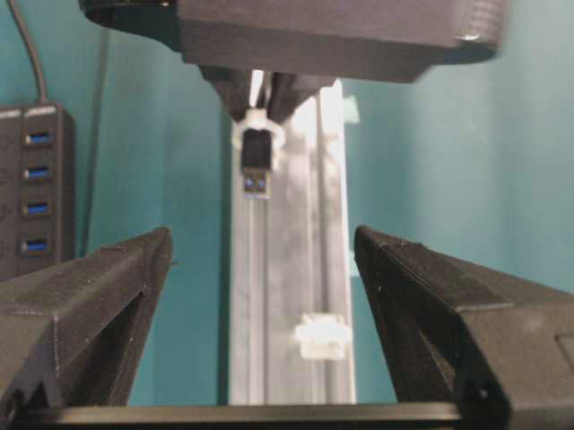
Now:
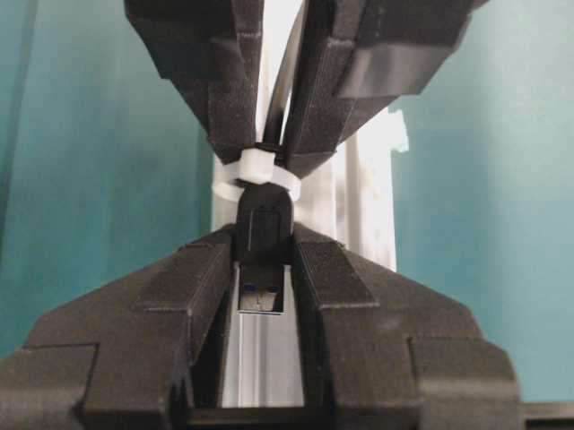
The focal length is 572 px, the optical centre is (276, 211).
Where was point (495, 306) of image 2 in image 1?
[410, 225]
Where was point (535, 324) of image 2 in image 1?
[435, 236]
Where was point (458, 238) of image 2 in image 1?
[388, 183]
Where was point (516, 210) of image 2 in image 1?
[425, 165]
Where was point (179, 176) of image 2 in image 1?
[208, 144]
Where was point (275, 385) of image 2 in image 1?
[270, 267]
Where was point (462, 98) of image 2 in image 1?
[393, 94]
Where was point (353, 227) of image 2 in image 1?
[319, 174]
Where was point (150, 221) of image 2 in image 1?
[189, 173]
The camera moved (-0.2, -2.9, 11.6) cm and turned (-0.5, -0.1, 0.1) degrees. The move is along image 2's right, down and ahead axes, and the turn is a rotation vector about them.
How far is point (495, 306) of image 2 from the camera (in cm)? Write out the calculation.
In image 1: (410, 225)
Lens distortion: small
Without the rotation = (410, 225) rotated by (0.5, 0.1, -0.1) degrees = (411, 220)
Shift in y = 220 − 306 = -86 px
Pixels from centre = 220 − 211 = 9 px
Depth = (focal length × move down − pixels from centre × move ahead) ÷ shift = (572 × (-2.9) − 9 × 11.6) ÷ (-86) = (-1658.8 − 104.4) ÷ (-86) = -1763.2 ÷ (-86) = 20.5 cm
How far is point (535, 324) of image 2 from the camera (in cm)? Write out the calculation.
In image 1: (435, 236)
Lens distortion: small
Without the rotation = (435, 236) rotated by (0.5, 0.1, -0.1) degrees = (436, 231)
Shift in x = 436 − 535 = -99 px
Pixels from centre = 436 − 276 = 160 px
Depth = (focal length × move right − pixels from centre × move ahead) ÷ shift = (572 × (-0.2) − 160 × 11.6) ÷ (-99) = (-114.4 − 1856) ÷ (-99) = -1970.4 ÷ (-99) = 19.9 cm
